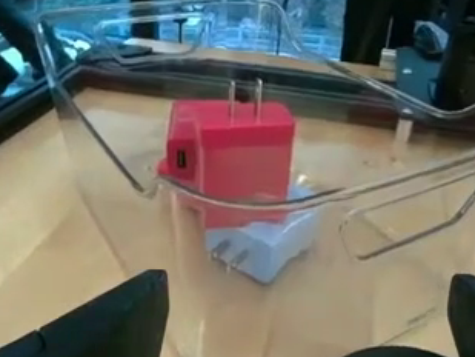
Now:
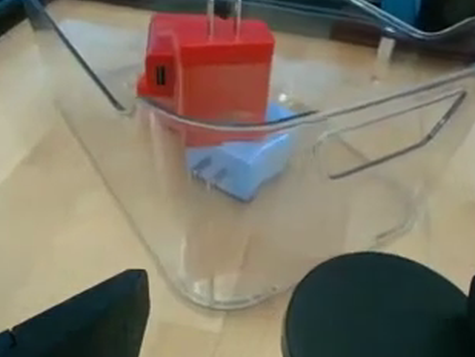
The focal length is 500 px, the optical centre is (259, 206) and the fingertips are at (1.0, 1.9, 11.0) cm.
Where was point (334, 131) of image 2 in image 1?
[359, 210]
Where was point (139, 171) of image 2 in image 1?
[157, 254]
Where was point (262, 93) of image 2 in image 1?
[283, 173]
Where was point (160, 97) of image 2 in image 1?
[181, 179]
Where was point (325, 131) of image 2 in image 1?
[350, 210]
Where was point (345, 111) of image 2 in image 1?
[369, 189]
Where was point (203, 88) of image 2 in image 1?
[224, 169]
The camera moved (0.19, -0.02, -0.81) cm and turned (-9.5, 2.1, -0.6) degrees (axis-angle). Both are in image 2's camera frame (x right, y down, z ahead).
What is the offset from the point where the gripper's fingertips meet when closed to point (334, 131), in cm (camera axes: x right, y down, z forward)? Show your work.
Same point in image 1: (359, 210)
Lens distortion: small
Without the rotation = (359, 210) rotated by (9.5, -2.1, 0.6) degrees = (342, 128)
Disparity in x = 342 − 334 = 8 px, too small to triangulate
Estimated depth ≈ 15.8 cm
Right of the camera = (x − centre x) × depth ÷ focal length = (334 − 259) × 15.8 ÷ 500 = 2.4 cm
Down from the camera = (y − centre y) × depth ÷ focal length = (131 − 206) × 15.8 ÷ 500 = -2.4 cm
From the fingertips = (right, down, depth) − fingertips = (2.4, -2.4, 15.8) − (1.0, 1.9, 11.0) = (1.4, -4.3, 4.8) cm
Between the fingers? no
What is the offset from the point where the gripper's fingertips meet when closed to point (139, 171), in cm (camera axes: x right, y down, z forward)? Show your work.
Same point in image 1: (157, 254)
Lens distortion: small
Without the rotation = (157, 254) rotated by (9.5, -2.1, 0.6) degrees = (138, 170)
Disparity in x = 138 − 139 = -1 px, too small to triangulate
Estimated depth ≈ 28.9 cm
Right of the camera = (x − centre x) × depth ÷ focal length = (139 − 259) × 28.9 ÷ 500 = -6.9 cm
Down from the camera = (y − centre y) × depth ÷ focal length = (171 − 206) × 28.9 ÷ 500 = -2.0 cm
From the fingertips = (right, down, depth) − fingertips = (-6.9, -2.0, 28.9) − (1.0, 1.9, 11.0) = (-7.9, -3.9, 17.9) cm
Between the fingers? no
